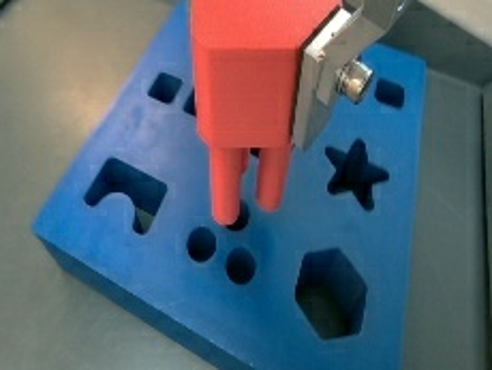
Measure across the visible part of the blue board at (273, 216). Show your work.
Physical size ≈ 23.1 cm
Opposite edges: (68, 172), (408, 246)
Size in the image = √((408 - 68)² + (246 - 172)²) = 348 px
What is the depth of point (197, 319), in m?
0.188
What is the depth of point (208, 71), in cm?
11.3
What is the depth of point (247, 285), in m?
0.197
